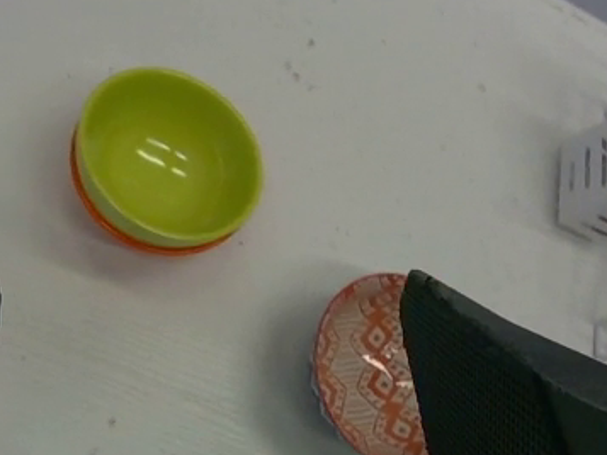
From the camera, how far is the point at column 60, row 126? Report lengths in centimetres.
41.4 centimetres.
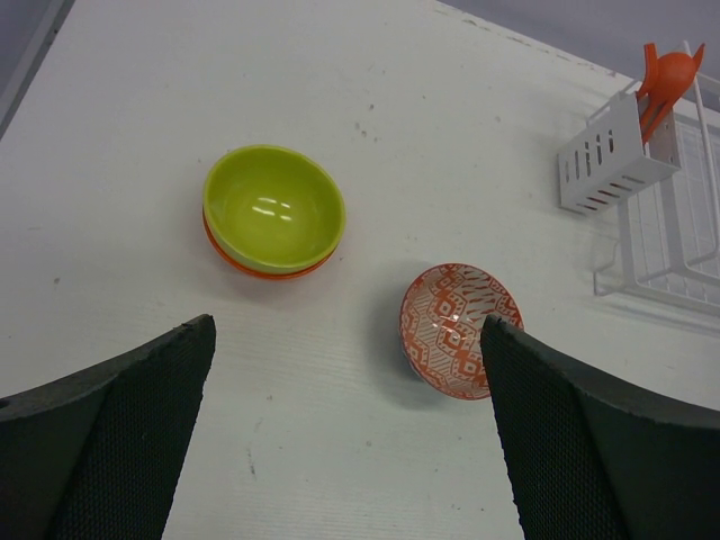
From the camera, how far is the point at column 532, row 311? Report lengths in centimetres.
46.0 centimetres.
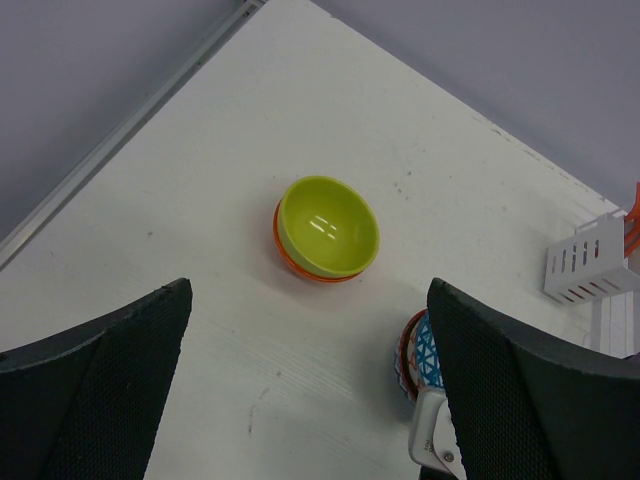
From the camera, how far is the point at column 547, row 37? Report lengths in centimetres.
54.9 centimetres.
